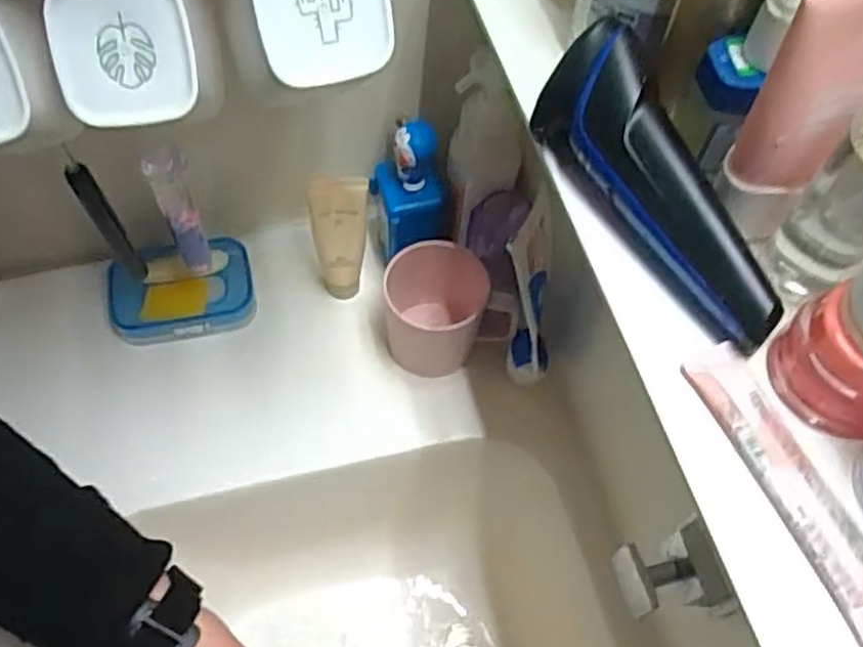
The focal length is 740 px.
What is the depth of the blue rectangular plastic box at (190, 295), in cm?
60.3
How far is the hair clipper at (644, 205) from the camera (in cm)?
31.1
